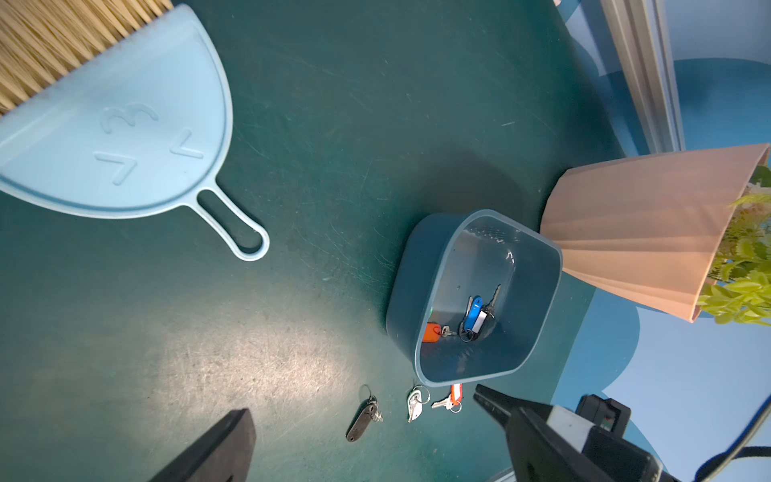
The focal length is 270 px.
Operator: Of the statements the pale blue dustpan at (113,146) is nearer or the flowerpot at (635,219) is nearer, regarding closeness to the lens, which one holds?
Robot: the pale blue dustpan is nearer
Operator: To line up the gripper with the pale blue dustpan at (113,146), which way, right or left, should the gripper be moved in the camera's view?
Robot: left
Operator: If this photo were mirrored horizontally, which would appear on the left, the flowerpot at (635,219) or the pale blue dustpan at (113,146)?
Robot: the flowerpot
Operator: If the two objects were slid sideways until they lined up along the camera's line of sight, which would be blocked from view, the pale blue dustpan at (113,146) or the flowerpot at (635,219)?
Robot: the flowerpot
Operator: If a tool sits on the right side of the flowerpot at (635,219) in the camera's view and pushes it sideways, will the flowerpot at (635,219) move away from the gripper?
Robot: no
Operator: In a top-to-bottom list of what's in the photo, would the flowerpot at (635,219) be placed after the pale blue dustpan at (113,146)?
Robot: yes
